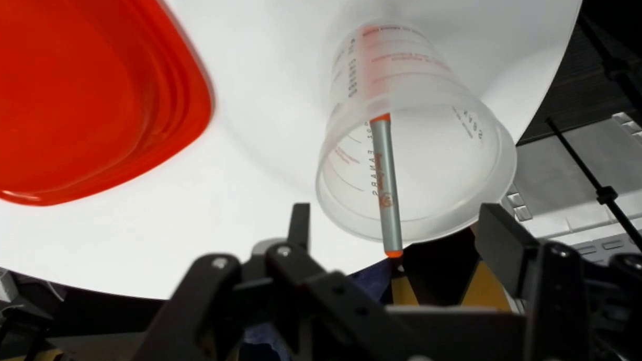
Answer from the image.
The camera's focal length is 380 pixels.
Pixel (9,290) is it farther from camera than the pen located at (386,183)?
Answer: yep
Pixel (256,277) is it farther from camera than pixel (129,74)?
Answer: nope
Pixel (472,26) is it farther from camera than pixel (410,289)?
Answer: nope
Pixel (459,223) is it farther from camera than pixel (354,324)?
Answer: yep
